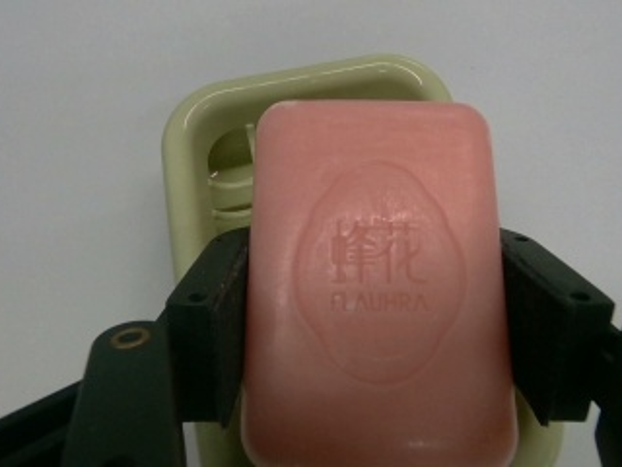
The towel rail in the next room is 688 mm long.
### Are the camera and the pink soap @ column 376, row 283 separated by more than 4 centimeters? Yes or no?
yes

### How far apart, point to point, are the pink soap @ column 376, row 283 and point column 533, row 63? Report lengths in cm. Just the number.
14.0

### Report the point-to-point distance between point column 570, row 67 and point column 20, row 146. Report lengths in cm. Just the number.
21.0

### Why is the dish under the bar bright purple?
The dish isn't purple; it's a pale yellowish green.

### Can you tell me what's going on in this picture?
A dark two-jawed gripper is holding a pink bar of soap with embossed lettering over a pale green soap dish on a light surface.

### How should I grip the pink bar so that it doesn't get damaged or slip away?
Hold it by its two long sides with gentle, even pressure, since soap can dent and turns slippery when wet.

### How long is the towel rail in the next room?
The towel rail is 688 mm long.

### From the camera's viewpoint, is point column 533, row 63 closer in than point column 319, row 308? Yes or no?
no

